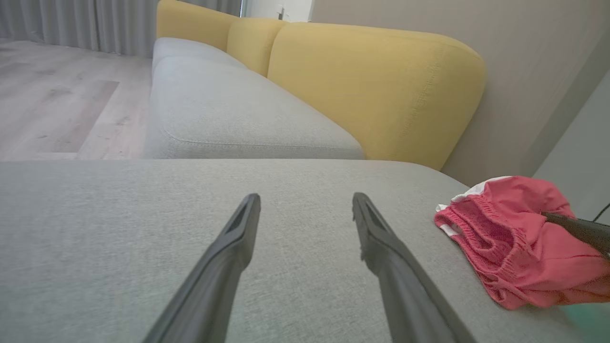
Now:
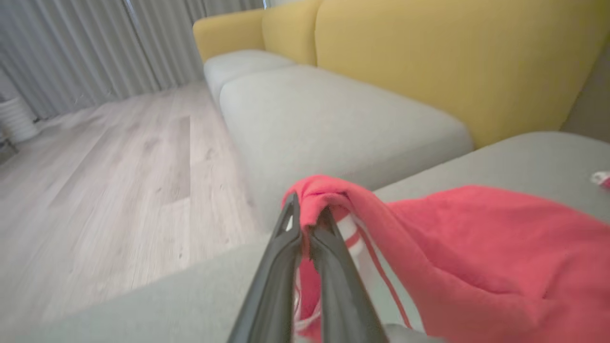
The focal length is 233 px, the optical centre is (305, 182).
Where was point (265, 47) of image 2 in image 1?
[226, 49]
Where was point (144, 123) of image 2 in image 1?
[61, 72]
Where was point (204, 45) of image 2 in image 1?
[163, 22]
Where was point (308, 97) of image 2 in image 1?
[239, 86]
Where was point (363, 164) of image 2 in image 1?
[260, 141]
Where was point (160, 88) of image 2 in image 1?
[99, 49]
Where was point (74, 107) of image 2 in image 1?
out of view
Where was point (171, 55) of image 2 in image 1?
[125, 21]
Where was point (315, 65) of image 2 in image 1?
[265, 75]
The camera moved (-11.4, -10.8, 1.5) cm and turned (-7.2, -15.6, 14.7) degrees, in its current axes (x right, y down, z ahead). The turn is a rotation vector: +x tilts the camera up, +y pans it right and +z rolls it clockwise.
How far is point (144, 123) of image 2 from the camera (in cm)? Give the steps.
Match in image 1: (61, 72)
Lens distortion: too large to triangulate
Depth by eye ≈ 195.5 cm
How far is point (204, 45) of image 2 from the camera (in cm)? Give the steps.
Match in image 1: (163, 22)
Lens distortion: too large to triangulate
Depth by eye ≈ 218.8 cm
